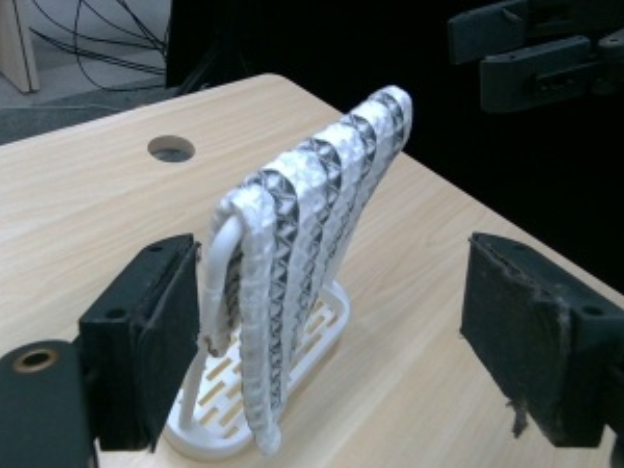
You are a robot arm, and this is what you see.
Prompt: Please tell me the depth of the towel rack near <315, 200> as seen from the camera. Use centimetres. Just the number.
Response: 18

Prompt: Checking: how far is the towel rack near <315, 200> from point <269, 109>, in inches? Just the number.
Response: 17

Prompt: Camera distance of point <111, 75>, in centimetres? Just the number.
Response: 168

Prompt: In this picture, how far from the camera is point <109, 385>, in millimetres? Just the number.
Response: 68

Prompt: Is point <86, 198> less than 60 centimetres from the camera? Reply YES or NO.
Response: YES

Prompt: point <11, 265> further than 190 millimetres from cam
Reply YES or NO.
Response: YES

